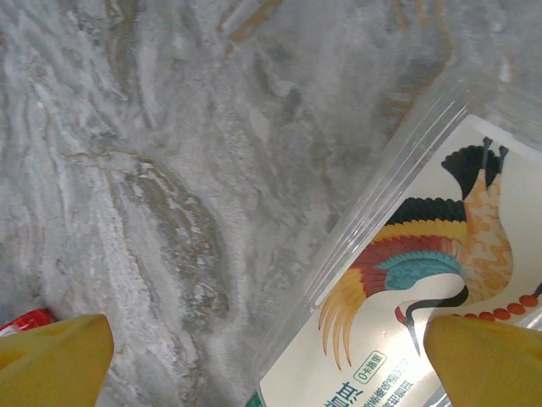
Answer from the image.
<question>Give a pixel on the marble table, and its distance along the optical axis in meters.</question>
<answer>(153, 170), 0.185 m</answer>
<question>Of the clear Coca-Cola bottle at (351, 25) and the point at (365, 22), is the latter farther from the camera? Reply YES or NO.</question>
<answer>I can't tell, because I don't see any clear Coca-Cola bottle.</answer>
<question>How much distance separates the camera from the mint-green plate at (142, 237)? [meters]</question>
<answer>This image doesn't seem to have a mint-green plate in it.</answer>
